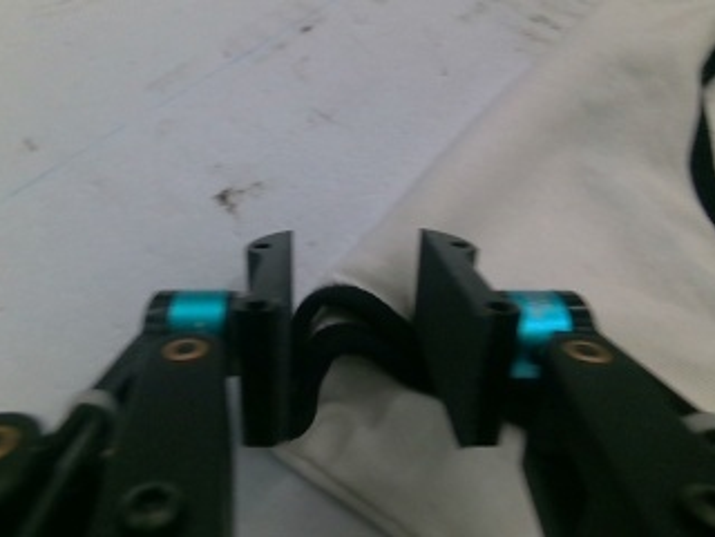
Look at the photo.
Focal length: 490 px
From the viewpoint of this shot, is the point at (555, 359) under 40mm away?
1. No
2. Yes
1
dist the point at (94, 101) to the black shoulder strap near (351, 341)?
1. 109mm
2. 184mm
3. 530mm
4. 312mm
1
Give me the direct distance from the point at (253, 435) to the point at (349, 332).
1. 92mm
2. 50mm
3. 27mm
4. 15mm
3
Straight-line distance, the point at (7, 350) to the point at (405, 191)?
1. 66mm
2. 104mm
3. 164mm
4. 42mm
2
Work out how far the point at (405, 191) is from the camera's viewpoint.
1. 135mm
2. 190mm
1
does the point at (94, 101) sit closer to the lens than the point at (349, 332) does
1. Yes
2. No
2
How far into the scene is the black shoulder strap near (351, 341), counting from the camera?
1. 95mm
2. 198mm
3. 414mm
1
